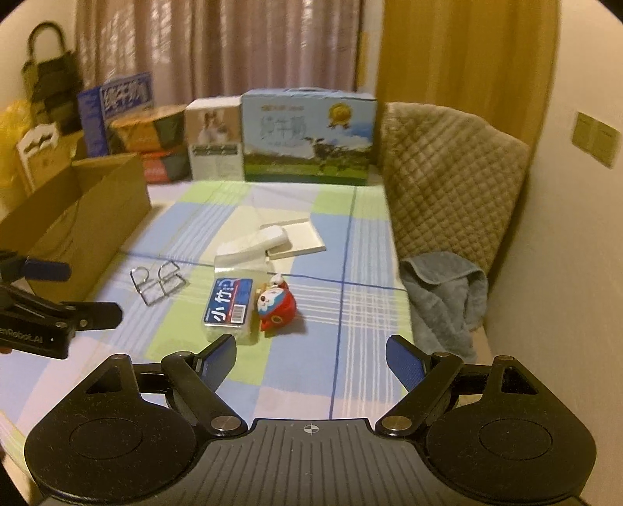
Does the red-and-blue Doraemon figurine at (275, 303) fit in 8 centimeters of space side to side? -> Yes
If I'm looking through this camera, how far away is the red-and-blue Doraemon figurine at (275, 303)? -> It's roughly 32 centimeters from the lens.
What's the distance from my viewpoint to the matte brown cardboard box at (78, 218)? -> It's roughly 32 centimeters from the lens.
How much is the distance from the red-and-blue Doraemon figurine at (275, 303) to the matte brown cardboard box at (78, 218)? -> 32 centimeters
